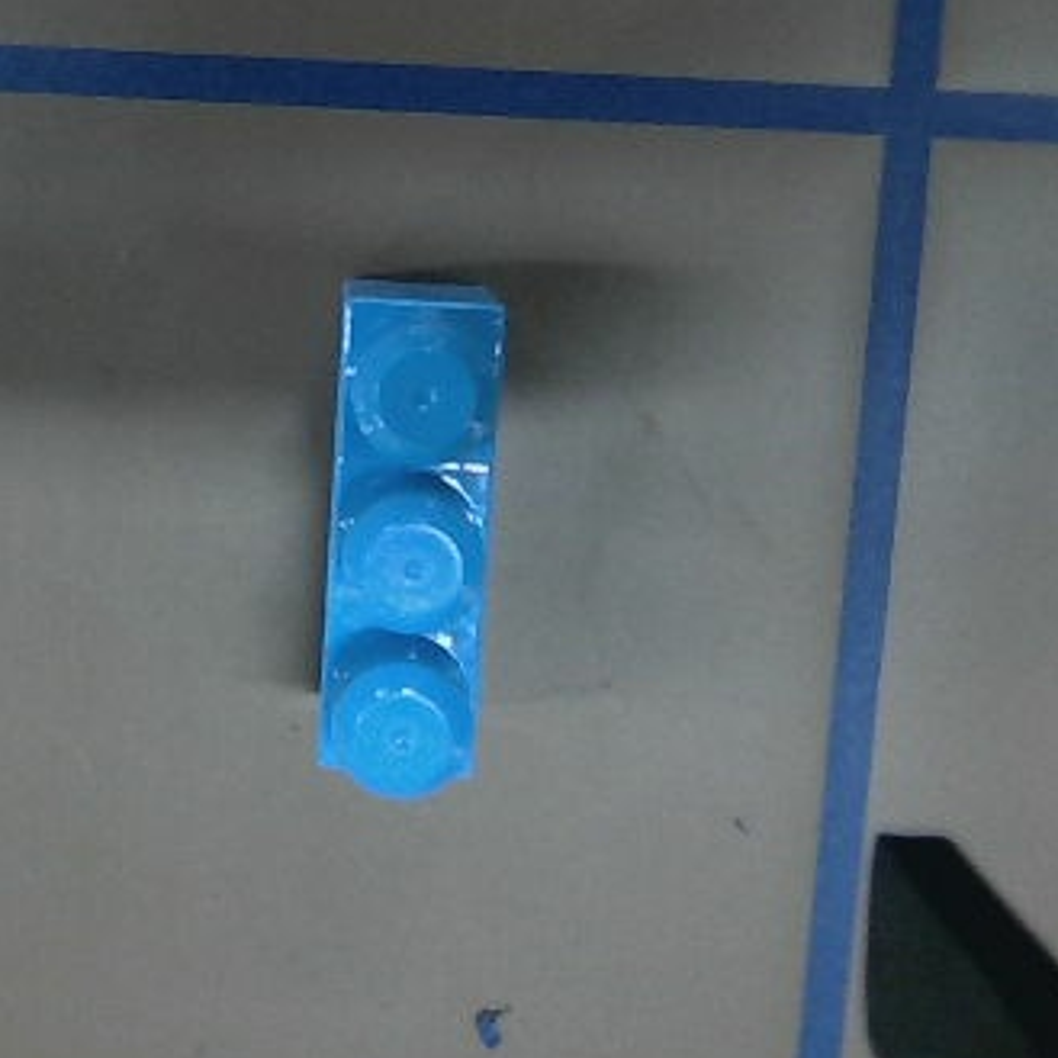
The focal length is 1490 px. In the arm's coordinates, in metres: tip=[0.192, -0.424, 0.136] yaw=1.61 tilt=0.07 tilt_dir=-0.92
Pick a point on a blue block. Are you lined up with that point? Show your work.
Blue block: at (406, 538)
Going straight down, the gripper lands at: (413, 566)
Offset right in the image ≈ -0.002 m
Offset up in the image ≈ 0.006 m
Image right, in the arm's axes = (cos(yaw), sin(yaw)) = (cos(1.61), sin(1.61)) = (-0.039, 0.999)
Image up, in the arm's axes = (-sin(yaw), cos(yaw)) = (-0.999, -0.039)
Move = offset right × image right + offset up × image up = -0.002 × (-0.039, 0.999) + 0.006 × (-0.999, -0.039) = (-0.006, -0.002) m
New position = tip + move = (0.192, -0.424) + (-0.006, -0.002) = (0.186, -0.426) m
Length of the move = √((-0.006)² + (-0.002)²) = 0.006 m
Lined up (within 0.02 m)? 0.006 < 0.02, so yes
